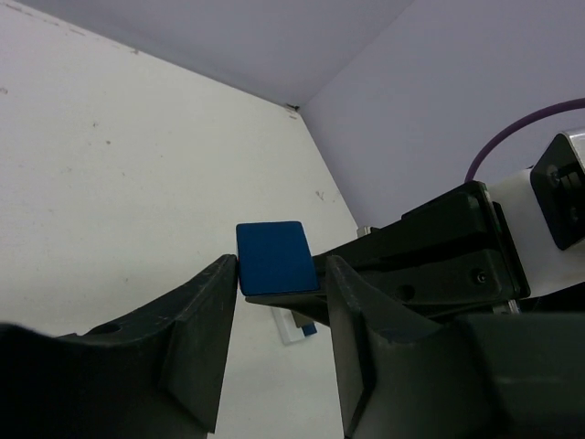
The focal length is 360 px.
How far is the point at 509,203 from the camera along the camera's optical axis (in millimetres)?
177

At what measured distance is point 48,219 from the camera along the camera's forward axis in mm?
338

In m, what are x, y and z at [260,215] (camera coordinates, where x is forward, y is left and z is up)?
(0.584, 0.061, 0.011)

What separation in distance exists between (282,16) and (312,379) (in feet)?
2.11

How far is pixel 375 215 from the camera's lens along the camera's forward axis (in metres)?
0.82

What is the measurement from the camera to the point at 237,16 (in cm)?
63.7

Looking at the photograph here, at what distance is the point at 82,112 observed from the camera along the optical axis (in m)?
0.43

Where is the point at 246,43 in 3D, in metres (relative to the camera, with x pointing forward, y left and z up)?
(0.699, 0.102, 0.353)

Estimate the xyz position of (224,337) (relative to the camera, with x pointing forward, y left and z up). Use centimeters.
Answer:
(12.7, 2.6, -4.1)

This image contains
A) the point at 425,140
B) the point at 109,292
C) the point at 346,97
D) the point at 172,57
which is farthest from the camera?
the point at 346,97

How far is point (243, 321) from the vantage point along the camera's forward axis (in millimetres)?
445

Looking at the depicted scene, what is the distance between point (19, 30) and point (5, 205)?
0.25m

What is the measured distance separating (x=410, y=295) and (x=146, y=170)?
39.0 cm

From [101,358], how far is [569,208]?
17.4 centimetres

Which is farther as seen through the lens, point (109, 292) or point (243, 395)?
point (243, 395)

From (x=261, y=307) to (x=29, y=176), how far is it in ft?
0.98

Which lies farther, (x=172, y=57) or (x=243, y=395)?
(x=172, y=57)

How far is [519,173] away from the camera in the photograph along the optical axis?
17.7 cm

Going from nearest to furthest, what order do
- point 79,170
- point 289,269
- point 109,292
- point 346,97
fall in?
1. point 289,269
2. point 109,292
3. point 79,170
4. point 346,97

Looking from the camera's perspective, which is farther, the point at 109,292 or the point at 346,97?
the point at 346,97

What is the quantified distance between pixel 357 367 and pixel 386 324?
0.047 ft

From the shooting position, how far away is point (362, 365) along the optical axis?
0.08 m

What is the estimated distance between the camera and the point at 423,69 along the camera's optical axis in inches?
30.17
